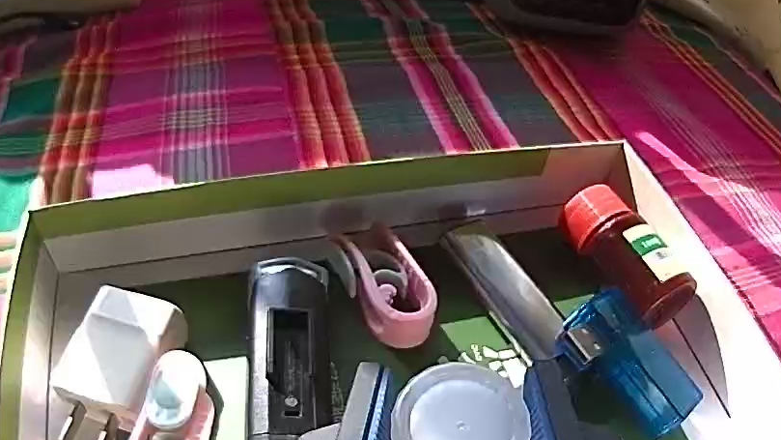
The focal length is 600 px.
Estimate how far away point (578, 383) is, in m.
0.195
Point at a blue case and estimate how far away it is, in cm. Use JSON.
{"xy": [632, 357], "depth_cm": 18.6}
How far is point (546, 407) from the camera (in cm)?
10.3
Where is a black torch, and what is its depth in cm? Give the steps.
Location: (286, 343)
Edges: (249, 380), (330, 392)
Span in the image = sqrt((330 - 249)^2 + (392 - 380)^2) = 82 px
Physical span: about 2.4 cm
Distance from the camera = focal length * physical span / span in the image = 600 * 2.4 / 82 = 17.6 cm
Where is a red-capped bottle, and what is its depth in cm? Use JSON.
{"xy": [632, 249], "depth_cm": 20.9}
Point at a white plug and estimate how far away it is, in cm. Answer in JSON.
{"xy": [117, 352], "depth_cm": 15.6}
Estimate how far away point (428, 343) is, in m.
0.203
